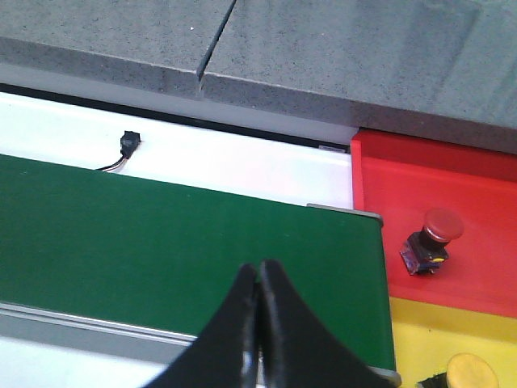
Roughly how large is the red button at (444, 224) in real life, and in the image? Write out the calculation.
Physical size ≈ 3.8 cm
Edges: (424, 224), (463, 224)
Apparent size = 463 − 424 = 39 px
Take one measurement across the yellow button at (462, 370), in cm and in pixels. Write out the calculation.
Physical size ≈ 3.4 cm
Edges: (447, 370), (492, 370)
Apparent size = 492 − 447 = 45 px
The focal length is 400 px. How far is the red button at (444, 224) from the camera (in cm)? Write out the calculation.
Depth = focal length × physical size / apparent size = 400 × 3.8 / 39 = 39.0 cm
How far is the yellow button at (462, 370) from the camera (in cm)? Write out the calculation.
Depth = focal length × physical size / apparent size = 400 × 3.4 / 45 = 30.2 cm
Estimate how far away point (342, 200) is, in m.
0.508
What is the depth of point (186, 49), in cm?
53.5
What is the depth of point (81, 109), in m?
0.574
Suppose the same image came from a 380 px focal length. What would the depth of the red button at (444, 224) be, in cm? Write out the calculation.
Depth = focal length × physical size / apparent size = 380 × 3.8 / 39 = 37.0 cm
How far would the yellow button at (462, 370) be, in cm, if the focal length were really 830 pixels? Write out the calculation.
Depth = focal length × physical size / apparent size = 830 × 3.4 / 45 = 62.7 cm
